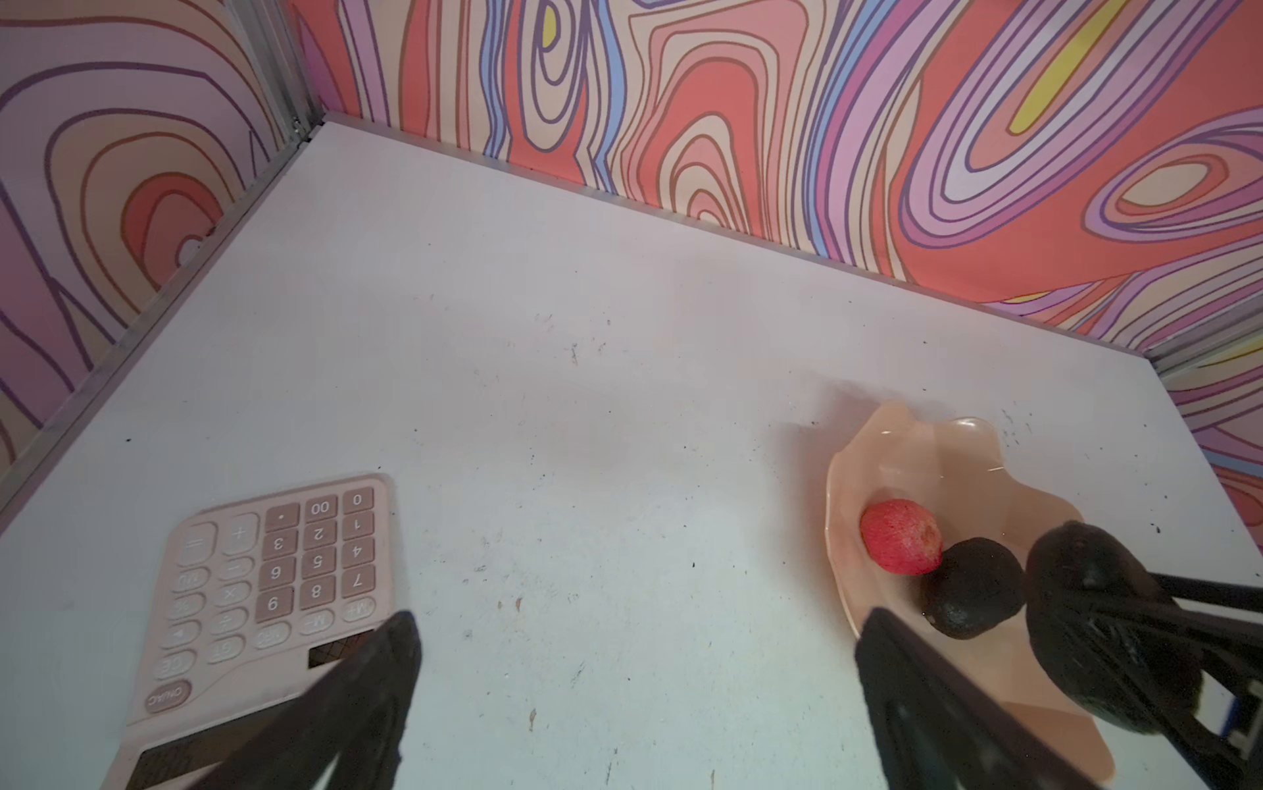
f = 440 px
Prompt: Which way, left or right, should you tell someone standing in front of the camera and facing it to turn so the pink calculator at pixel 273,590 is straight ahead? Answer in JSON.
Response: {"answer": "right"}

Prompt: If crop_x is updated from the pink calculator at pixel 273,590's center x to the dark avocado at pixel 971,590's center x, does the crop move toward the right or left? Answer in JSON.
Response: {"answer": "right"}

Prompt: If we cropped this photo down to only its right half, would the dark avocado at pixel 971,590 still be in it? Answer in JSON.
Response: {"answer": "yes"}

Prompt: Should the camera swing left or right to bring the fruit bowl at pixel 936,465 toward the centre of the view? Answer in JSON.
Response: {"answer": "right"}

